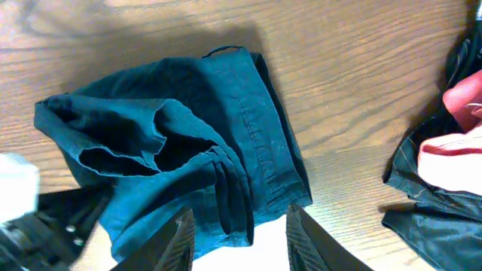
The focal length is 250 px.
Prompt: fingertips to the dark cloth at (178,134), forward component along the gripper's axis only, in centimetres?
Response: 18.4 cm

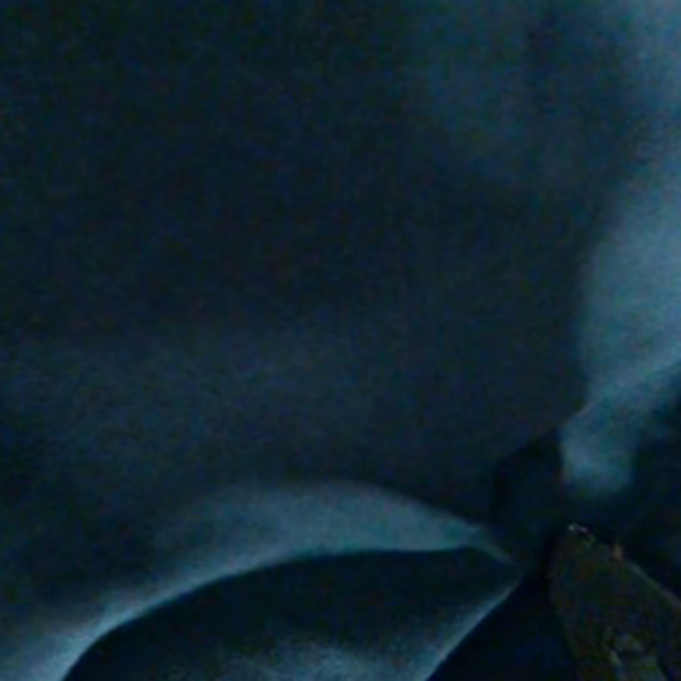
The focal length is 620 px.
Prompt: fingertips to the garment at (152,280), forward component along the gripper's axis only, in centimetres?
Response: 1.1 cm

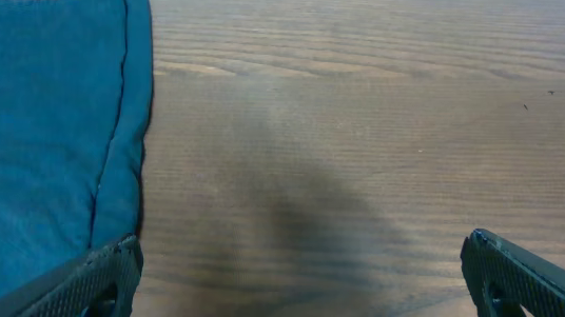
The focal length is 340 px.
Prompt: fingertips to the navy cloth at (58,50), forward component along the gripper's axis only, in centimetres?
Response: 23.2 cm

